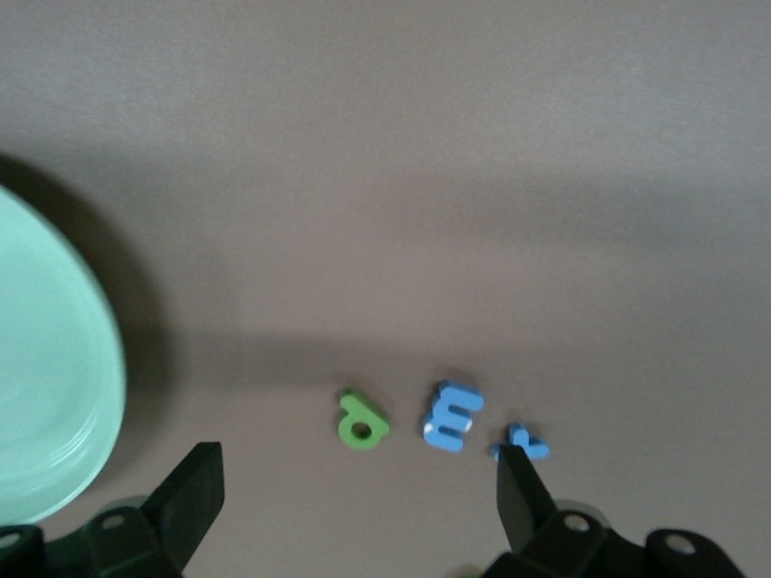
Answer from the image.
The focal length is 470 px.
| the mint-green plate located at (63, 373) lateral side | left |
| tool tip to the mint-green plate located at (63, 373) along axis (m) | 0.069 |
